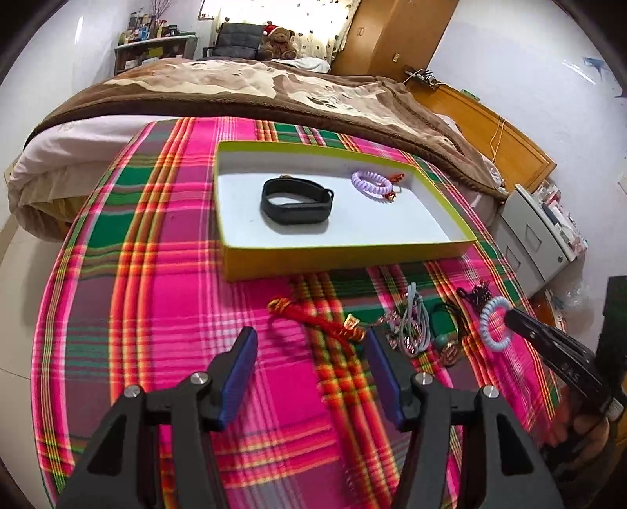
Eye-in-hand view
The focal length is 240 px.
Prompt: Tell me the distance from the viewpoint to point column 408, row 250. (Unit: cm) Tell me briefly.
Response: Approximately 19.6 cm.

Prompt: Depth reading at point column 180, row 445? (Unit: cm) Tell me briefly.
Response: That's 4.5 cm.

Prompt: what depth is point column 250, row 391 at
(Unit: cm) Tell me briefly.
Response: 11.9 cm.

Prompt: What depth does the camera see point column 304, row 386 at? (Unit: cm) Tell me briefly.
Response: The camera is 12.9 cm from point column 304, row 386.

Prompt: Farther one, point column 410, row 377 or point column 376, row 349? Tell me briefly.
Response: Point column 376, row 349 is further.

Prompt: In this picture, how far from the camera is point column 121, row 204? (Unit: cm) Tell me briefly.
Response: The depth is 16.2 cm.

